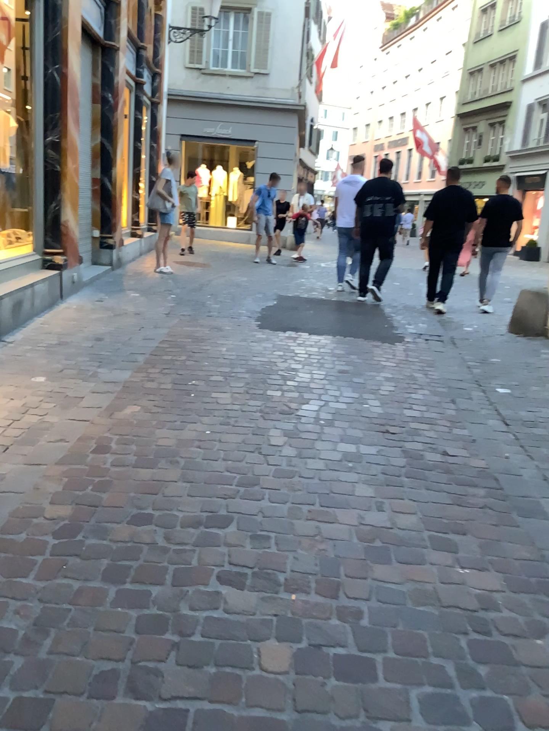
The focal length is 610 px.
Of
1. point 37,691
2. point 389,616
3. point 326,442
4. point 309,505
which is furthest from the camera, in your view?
point 326,442

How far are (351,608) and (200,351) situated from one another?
3029 millimetres

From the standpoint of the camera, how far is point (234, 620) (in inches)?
69.7

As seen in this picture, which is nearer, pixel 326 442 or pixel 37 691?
pixel 37 691

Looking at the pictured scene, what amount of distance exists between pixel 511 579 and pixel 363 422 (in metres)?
1.43

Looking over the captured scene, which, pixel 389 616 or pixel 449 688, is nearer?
pixel 449 688

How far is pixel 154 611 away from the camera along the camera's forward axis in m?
1.79

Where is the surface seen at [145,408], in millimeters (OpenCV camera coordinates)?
(-715, 286, 3428)

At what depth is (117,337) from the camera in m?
4.96

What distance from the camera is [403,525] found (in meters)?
2.36

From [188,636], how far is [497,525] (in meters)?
1.36

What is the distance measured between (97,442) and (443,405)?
213 centimetres

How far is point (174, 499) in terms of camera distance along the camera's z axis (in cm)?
244

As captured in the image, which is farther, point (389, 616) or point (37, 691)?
point (389, 616)

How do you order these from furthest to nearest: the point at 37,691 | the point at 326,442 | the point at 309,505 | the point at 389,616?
the point at 326,442
the point at 309,505
the point at 389,616
the point at 37,691

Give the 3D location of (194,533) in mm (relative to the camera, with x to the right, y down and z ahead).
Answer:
(-284, 636, 2201)

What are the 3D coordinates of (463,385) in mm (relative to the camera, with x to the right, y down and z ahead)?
(1353, 200, 4359)

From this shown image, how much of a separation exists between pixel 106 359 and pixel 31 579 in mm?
2533

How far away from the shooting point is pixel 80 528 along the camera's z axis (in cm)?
220

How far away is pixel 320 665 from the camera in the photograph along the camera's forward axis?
1619 millimetres

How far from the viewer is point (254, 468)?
2762 mm

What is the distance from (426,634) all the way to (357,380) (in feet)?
8.31

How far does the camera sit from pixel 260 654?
164 cm
